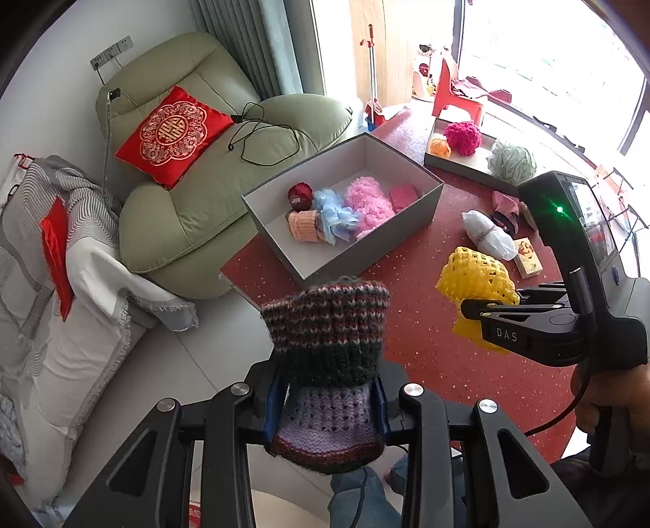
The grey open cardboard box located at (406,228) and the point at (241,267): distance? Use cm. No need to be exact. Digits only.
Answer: 30
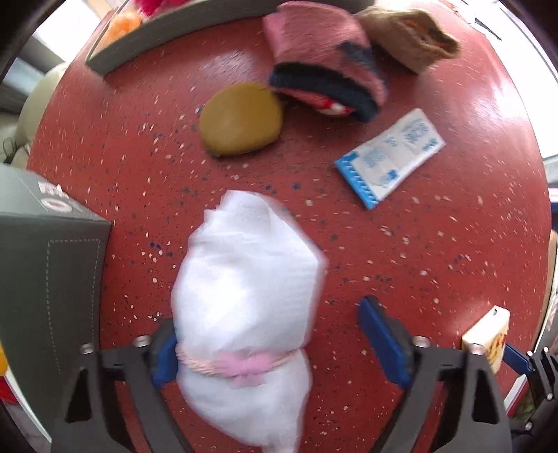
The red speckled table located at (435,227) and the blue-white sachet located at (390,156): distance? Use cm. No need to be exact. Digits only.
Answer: 5
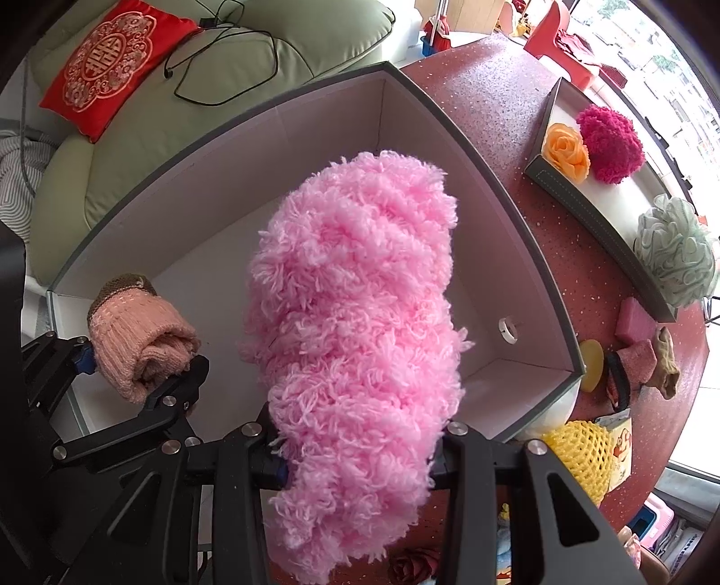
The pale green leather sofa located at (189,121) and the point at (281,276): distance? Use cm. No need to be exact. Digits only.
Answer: 48
